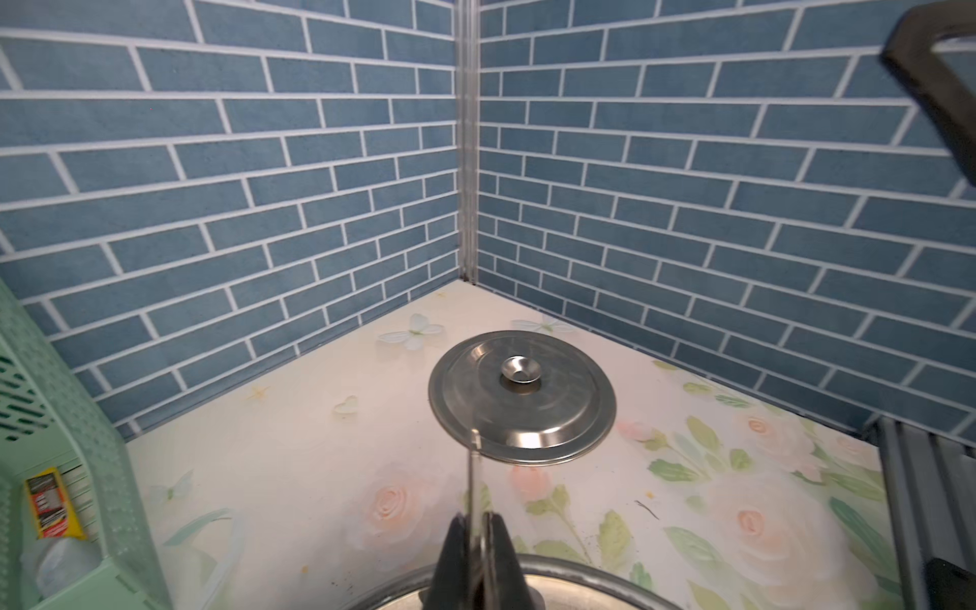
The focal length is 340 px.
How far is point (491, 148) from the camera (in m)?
0.650
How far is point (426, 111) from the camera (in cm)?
59.6
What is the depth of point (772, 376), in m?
0.507
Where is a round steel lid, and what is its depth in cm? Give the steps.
Location: (516, 384)
Edge pixels: (428, 385), (615, 409)
Apparent size = √((615 - 428)² + (409 - 385)²) = 189 px
Real size ≈ 25.6 cm
Distance = focal length × real size / apparent size = 340 × 25.6 / 189 = 46.1 cm
